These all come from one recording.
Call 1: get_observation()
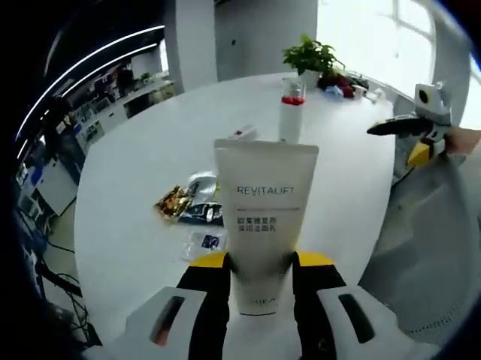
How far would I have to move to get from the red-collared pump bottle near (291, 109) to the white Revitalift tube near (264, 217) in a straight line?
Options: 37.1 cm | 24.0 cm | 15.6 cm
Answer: 24.0 cm
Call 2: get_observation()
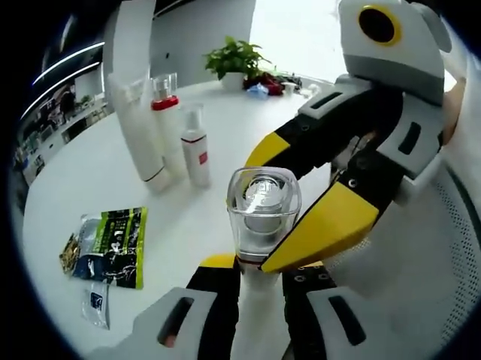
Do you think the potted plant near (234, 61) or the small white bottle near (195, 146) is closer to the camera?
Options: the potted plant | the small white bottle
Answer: the small white bottle
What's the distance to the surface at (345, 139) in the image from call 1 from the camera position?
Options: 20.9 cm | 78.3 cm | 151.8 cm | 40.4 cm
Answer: 40.4 cm
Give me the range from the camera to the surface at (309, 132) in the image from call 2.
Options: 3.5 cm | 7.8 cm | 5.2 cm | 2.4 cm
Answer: 7.8 cm
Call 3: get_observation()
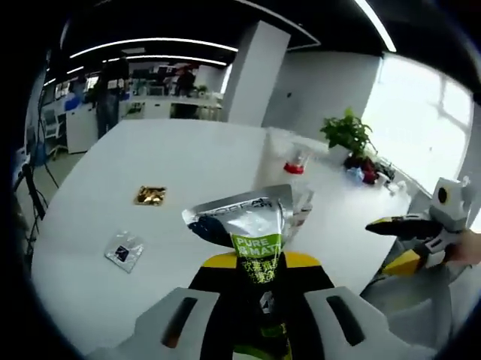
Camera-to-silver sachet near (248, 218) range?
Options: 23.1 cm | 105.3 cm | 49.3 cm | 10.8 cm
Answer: 10.8 cm
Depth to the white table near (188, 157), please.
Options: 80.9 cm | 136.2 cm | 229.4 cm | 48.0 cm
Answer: 48.0 cm
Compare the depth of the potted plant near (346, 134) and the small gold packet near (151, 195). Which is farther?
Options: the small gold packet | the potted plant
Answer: the potted plant
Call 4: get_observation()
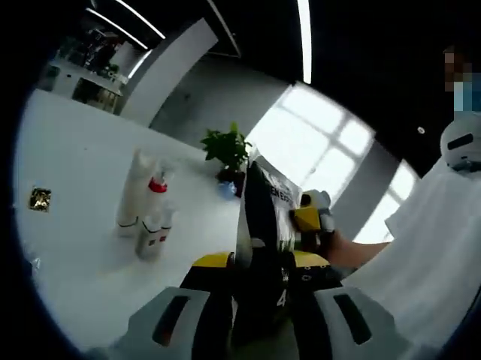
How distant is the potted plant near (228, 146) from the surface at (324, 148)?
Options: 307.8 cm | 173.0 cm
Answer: 173.0 cm
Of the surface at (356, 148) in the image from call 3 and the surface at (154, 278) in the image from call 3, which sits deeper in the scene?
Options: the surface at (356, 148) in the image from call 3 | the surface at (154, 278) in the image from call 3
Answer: the surface at (356, 148) in the image from call 3
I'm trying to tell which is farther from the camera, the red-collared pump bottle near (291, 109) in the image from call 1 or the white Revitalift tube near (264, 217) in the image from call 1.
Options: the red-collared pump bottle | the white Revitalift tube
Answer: the red-collared pump bottle
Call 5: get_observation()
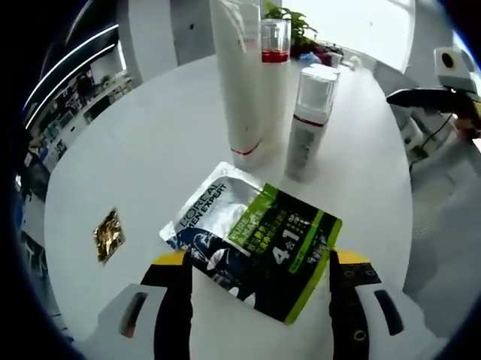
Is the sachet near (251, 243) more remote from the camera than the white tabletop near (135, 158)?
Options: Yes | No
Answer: No
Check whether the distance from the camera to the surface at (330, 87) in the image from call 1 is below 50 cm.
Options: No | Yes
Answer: No
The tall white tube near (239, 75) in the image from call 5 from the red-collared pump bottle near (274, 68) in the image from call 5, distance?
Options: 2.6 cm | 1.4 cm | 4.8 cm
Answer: 4.8 cm
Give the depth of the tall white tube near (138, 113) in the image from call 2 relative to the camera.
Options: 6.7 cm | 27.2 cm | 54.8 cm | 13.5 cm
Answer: 13.5 cm
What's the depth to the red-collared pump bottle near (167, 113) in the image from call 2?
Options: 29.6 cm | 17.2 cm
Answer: 17.2 cm
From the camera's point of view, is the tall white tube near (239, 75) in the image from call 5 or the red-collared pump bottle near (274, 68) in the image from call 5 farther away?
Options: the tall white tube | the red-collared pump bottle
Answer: the red-collared pump bottle
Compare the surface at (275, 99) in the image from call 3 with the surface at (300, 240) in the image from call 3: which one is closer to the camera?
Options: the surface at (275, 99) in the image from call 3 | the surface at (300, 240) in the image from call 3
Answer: the surface at (300, 240) in the image from call 3
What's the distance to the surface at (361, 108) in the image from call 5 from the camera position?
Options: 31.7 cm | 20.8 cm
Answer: 31.7 cm
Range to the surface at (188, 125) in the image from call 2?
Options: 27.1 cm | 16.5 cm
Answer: 16.5 cm
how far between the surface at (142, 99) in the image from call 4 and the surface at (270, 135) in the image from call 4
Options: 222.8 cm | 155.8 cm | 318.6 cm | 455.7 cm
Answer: 222.8 cm
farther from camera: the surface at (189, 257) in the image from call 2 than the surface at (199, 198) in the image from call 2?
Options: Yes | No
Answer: No
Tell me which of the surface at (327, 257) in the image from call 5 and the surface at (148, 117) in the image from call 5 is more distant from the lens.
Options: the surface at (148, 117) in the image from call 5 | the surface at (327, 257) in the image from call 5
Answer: the surface at (148, 117) in the image from call 5
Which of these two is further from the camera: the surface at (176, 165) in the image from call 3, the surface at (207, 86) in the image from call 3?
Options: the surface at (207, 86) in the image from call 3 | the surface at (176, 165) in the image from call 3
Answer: the surface at (207, 86) in the image from call 3
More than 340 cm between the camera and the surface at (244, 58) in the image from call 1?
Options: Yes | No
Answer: No
